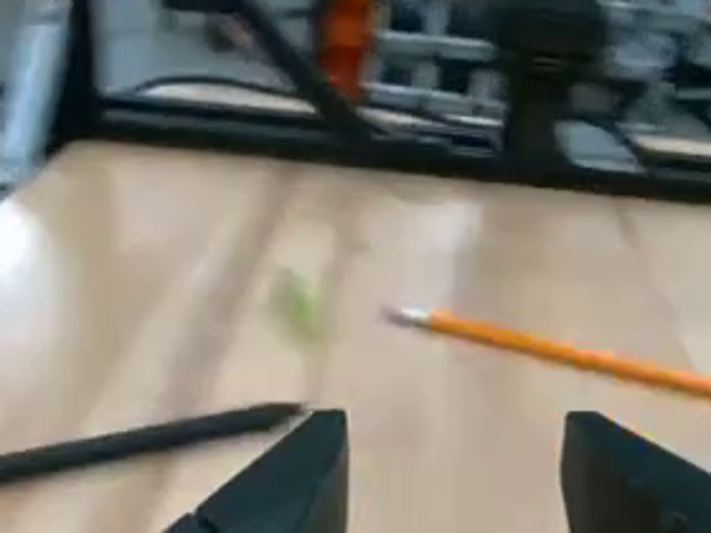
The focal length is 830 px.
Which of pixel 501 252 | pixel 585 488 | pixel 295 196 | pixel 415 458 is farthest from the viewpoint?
pixel 295 196

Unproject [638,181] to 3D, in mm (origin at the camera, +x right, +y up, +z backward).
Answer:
(219, 65, -634)

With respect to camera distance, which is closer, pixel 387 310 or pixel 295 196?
pixel 387 310

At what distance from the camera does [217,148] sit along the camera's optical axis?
65.4cm

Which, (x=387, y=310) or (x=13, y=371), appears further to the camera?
(x=387, y=310)

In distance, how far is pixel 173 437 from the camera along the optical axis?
324mm

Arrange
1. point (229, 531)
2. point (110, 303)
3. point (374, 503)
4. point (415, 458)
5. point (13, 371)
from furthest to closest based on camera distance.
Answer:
point (110, 303) > point (13, 371) > point (415, 458) > point (374, 503) > point (229, 531)

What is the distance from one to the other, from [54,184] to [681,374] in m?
0.42

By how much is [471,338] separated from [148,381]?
163 mm

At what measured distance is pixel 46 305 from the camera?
1.379 feet

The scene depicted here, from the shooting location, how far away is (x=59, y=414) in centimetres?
34.1

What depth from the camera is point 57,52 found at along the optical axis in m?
0.60

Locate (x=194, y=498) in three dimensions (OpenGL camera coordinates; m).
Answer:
(-0.059, -0.086, -0.302)

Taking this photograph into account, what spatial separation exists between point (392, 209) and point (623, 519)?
50.0 cm

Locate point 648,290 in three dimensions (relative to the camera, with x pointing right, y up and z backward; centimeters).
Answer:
(17.7, -1.5, -49.1)

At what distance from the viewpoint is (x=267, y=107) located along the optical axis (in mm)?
724

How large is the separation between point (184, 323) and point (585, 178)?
359mm

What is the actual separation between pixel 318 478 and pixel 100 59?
61.8 centimetres

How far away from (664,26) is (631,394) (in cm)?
185.2

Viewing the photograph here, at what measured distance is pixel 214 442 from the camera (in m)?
0.33

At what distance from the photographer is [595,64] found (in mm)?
614

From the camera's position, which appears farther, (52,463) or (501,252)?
(501,252)

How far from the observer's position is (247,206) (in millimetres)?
562
